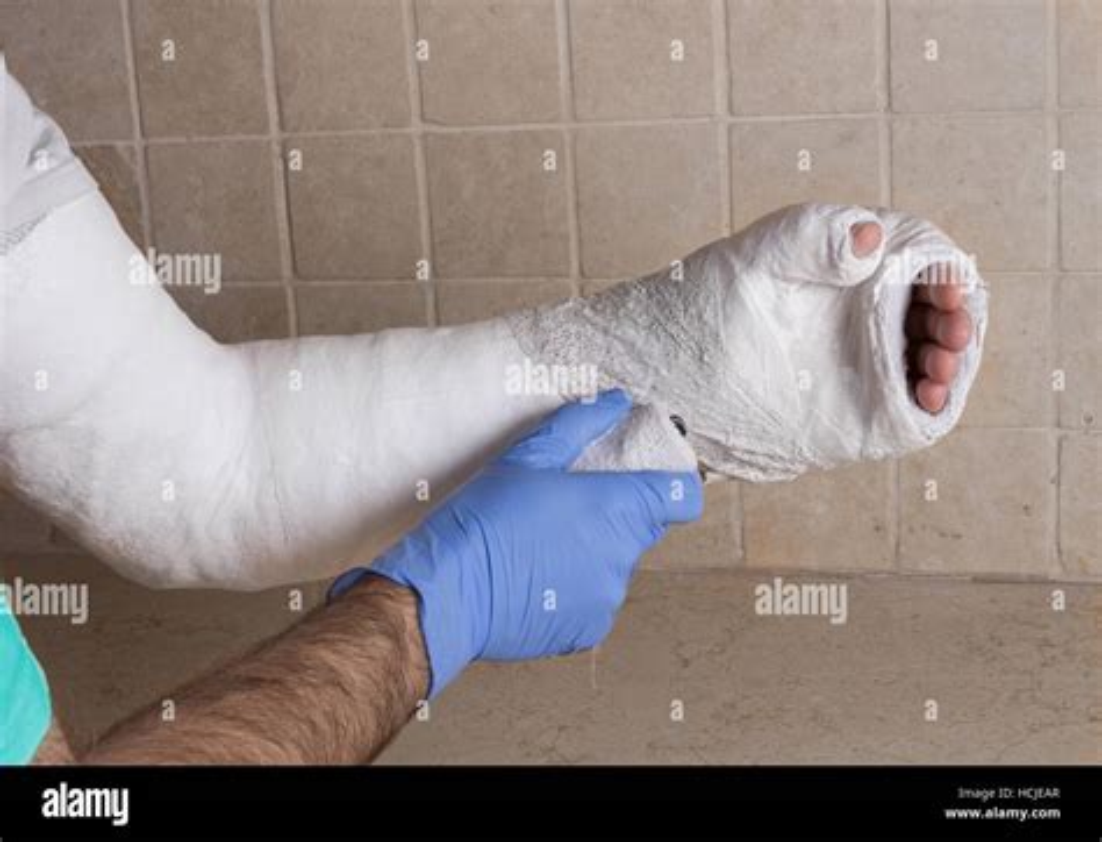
The blue latex glove measures 9.9 centimetres across.
